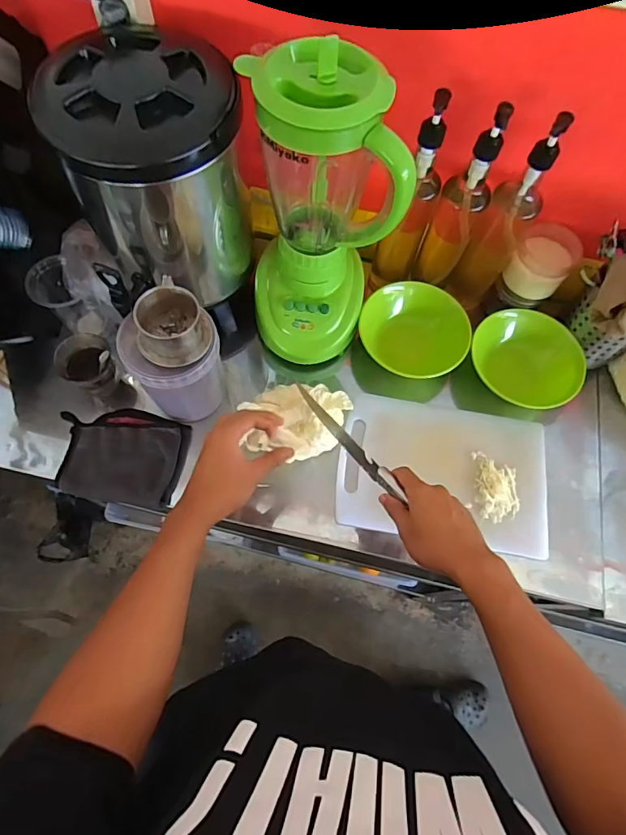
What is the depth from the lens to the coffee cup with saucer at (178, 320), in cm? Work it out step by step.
Edge pixels: (170, 282), (170, 368)
True span parallel to the image plane ~ 10.7 cm
Span in pixels = 368 - 282 = 86 px
Focal length ~ 450 px
Distance = focal length * true span / span in pixels = 450 * 10.7 / 86 = 56.0 cm
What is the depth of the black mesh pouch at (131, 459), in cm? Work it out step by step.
Edge pixels: (62, 460), (186, 459)
True span parallel to the image plane ~ 17.8 cm
Span in pixels = sqrt((186 - 62)**2 + (460 - 459)**2) = 124 px
Distance = focal length * true span / span in pixels = 450 * 17.8 / 124 = 64.6 cm
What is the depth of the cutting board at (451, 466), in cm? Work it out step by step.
Edge pixels: (338, 461), (548, 496)
True span parallel to the image plane ~ 31.4 cm
Span in pixels = sqrt((548 - 338)**2 + (496 - 461)**2) = 213 px
Distance = focal length * true span / span in pixels = 450 * 31.4 / 213 = 66.3 cm
